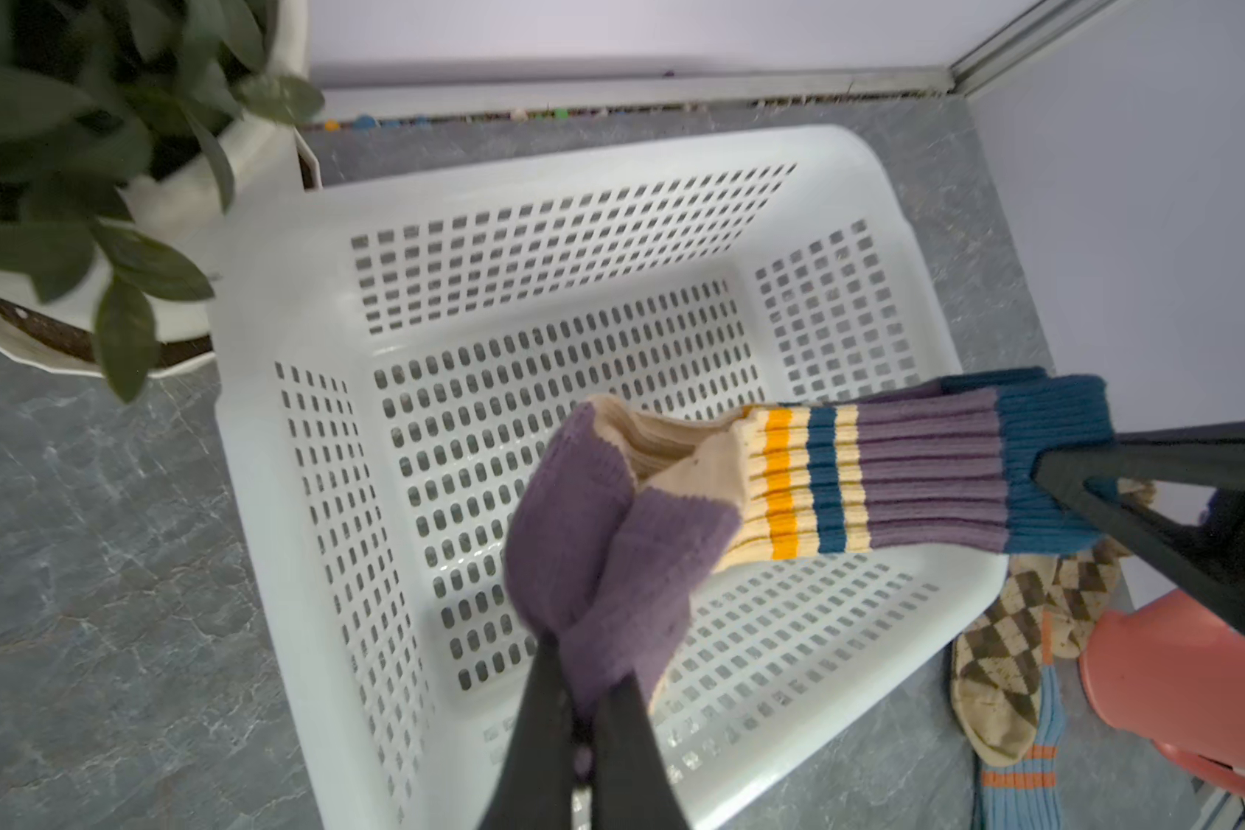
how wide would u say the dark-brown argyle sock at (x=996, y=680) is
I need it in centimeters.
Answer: About 7.2 centimeters
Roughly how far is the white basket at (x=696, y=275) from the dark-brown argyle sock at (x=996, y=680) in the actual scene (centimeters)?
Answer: About 37.7 centimeters
